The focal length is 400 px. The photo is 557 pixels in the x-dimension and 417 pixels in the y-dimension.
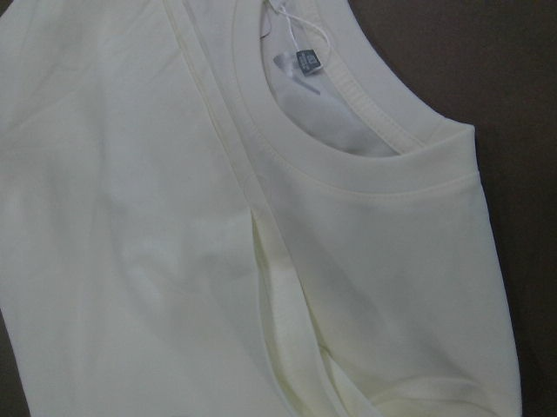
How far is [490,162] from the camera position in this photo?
0.196 metres

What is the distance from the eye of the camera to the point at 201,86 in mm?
273

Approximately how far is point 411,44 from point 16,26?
0.359 m

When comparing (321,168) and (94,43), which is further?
(94,43)

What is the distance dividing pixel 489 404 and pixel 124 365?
233mm

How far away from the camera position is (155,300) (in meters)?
0.279

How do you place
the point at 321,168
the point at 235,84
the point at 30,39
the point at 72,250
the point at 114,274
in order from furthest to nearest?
the point at 30,39
the point at 72,250
the point at 114,274
the point at 235,84
the point at 321,168

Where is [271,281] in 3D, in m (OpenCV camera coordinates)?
(-0.005, 0.045, 0.240)

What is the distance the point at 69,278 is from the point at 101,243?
4.6 cm

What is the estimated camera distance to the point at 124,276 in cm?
29.2

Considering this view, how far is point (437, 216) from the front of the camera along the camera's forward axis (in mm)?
203

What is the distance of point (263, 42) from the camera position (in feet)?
0.831

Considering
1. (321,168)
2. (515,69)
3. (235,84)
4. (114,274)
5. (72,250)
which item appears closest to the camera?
(515,69)

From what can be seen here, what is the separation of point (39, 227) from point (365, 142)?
0.282 metres

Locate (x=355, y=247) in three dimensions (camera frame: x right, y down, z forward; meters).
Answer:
(0.042, 0.022, 0.221)

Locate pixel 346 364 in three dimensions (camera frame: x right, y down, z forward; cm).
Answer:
(3.7, 8.6, 21.9)

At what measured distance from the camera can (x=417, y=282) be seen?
206mm

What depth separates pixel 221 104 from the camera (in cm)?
26.6

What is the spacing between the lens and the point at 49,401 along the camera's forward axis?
1.072 feet

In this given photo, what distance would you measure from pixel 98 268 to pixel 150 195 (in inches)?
2.91

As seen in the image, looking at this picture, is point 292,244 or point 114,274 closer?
point 292,244

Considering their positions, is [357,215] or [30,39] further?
[30,39]

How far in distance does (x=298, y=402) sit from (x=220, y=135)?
0.558 feet
